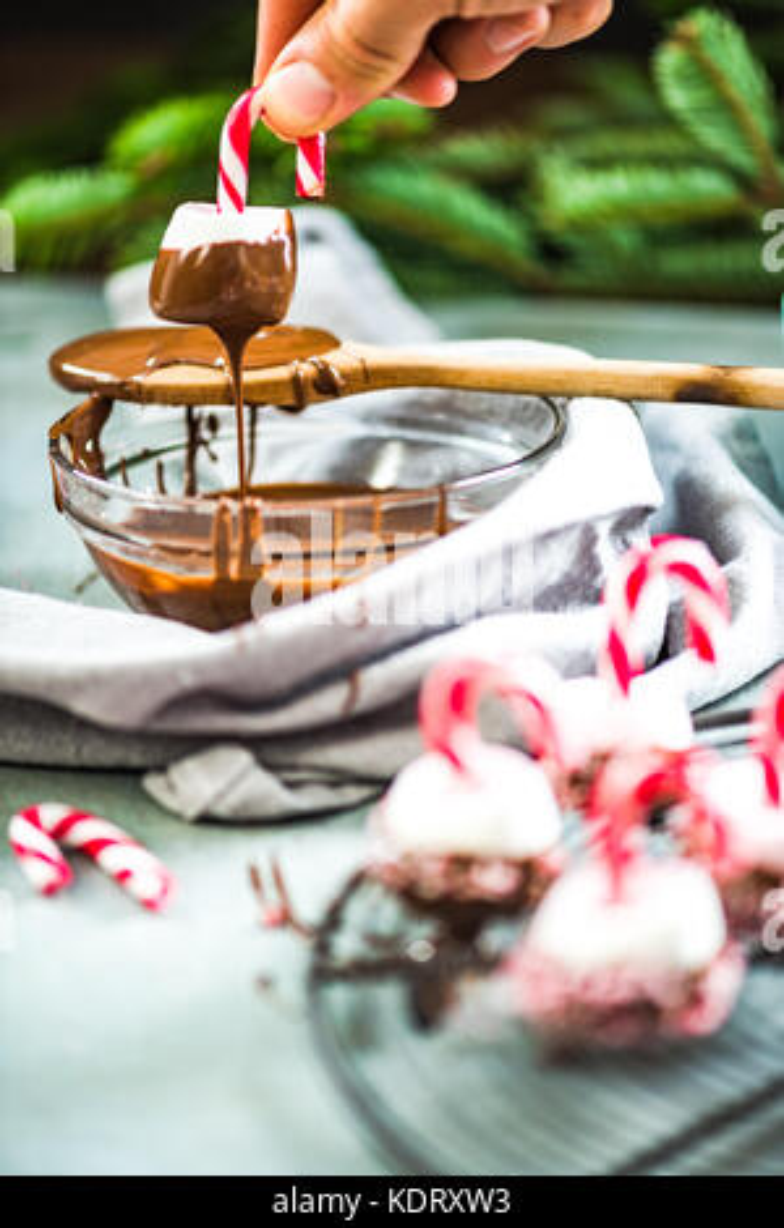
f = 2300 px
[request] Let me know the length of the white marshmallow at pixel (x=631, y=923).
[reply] 38 mm
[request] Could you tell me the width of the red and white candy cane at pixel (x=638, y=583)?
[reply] 30 mm
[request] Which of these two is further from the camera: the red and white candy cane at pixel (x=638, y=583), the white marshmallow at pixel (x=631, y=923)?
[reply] the red and white candy cane
